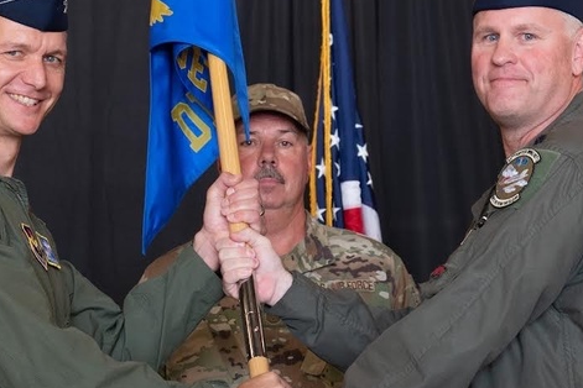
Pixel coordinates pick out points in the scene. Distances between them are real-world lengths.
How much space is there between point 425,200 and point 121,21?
3.65 feet

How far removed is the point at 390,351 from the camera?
2661mm

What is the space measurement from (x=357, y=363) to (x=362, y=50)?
2.10 m

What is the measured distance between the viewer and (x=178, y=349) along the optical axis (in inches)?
135

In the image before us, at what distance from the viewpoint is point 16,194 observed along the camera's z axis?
2845 mm

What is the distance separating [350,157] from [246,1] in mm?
740

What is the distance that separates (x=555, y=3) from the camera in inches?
115

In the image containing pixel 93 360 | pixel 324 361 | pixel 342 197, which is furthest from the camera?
pixel 342 197

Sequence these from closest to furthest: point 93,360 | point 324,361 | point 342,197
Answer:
1. point 93,360
2. point 324,361
3. point 342,197

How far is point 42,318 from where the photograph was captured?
2571 mm

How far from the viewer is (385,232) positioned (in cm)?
463

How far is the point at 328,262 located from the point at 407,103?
1.32 m

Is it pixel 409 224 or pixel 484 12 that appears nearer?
pixel 484 12

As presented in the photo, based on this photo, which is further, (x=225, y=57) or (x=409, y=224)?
(x=409, y=224)

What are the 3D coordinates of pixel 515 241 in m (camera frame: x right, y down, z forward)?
(0.40, 0.08, 2.60)

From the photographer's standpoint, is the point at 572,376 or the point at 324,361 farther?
the point at 324,361

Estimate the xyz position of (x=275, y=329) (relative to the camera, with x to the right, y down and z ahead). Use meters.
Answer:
(-0.04, 0.31, 3.40)

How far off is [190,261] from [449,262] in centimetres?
58

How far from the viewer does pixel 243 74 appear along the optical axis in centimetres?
297

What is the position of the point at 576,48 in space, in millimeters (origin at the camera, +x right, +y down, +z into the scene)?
(571, -292, 2939)

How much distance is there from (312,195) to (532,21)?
144 centimetres

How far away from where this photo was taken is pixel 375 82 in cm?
466

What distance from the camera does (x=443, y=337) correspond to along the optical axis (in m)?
2.60
